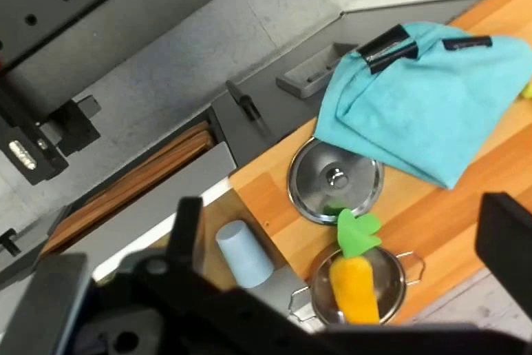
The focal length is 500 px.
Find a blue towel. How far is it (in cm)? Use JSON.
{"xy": [412, 116], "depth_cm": 47.5}
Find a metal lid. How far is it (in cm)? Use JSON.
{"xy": [336, 178], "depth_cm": 49.9}
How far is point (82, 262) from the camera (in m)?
0.11
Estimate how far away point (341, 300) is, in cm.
49.0
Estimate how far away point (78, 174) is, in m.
1.03
